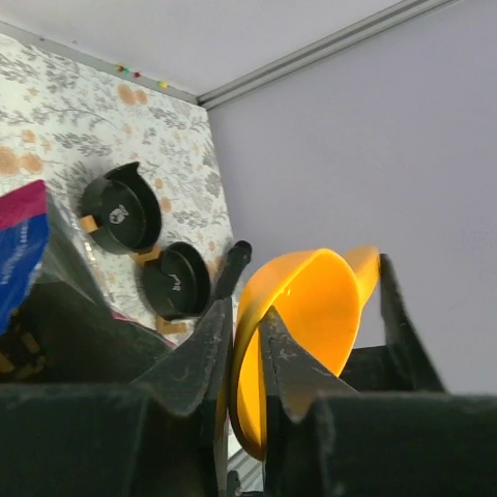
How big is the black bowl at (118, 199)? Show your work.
Physical size ~ 12.9 cm
Edges: (103, 176), (140, 252)
Size in the image = sqrt((140 - 103)**2 + (252 - 176)**2) = 85 px
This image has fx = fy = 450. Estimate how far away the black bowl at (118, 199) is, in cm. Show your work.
Distance = focal length * physical size / size in the image = 450 * 12.9 / 85 = 68.3 cm
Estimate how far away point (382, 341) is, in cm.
87.6
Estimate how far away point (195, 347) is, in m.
0.099
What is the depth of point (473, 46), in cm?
76.5
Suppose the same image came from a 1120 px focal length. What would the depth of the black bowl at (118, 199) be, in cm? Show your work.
Distance = focal length * physical size / size in the image = 1120 * 12.9 / 85 = 170.0 cm
